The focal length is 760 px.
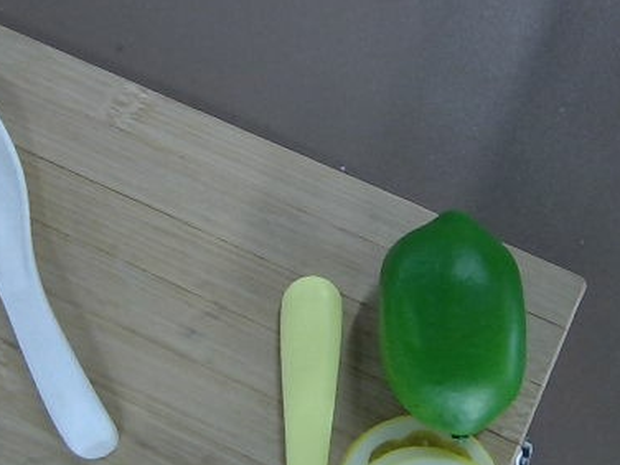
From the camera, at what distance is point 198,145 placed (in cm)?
29.4

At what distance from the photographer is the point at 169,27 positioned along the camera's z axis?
32.0 cm

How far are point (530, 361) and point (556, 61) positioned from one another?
0.403 ft

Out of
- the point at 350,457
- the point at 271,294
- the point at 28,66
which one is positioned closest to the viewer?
the point at 350,457

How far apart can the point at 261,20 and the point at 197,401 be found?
6.12 inches

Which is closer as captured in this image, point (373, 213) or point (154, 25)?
point (373, 213)

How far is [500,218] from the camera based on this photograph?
296 millimetres

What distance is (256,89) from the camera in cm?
31.3

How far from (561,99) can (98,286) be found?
0.19 meters

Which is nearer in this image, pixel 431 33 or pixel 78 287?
pixel 78 287

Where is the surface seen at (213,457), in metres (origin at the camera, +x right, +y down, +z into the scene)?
(-0.034, 0.080, 0.273)

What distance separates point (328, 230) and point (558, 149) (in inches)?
3.85

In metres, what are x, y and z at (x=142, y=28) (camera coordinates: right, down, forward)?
(-0.069, -0.084, 0.321)

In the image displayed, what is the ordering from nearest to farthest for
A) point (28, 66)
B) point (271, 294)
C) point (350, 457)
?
1. point (350, 457)
2. point (271, 294)
3. point (28, 66)

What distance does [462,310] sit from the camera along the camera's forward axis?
9.04 inches

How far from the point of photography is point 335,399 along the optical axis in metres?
0.27

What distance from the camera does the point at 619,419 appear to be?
279 millimetres

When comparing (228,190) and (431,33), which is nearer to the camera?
(228,190)

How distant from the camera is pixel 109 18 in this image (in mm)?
323

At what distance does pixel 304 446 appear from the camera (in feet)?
0.87

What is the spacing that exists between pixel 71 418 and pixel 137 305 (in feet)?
0.15

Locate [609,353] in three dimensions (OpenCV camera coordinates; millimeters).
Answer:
(114, 46, 284)

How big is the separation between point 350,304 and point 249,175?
2.44 inches
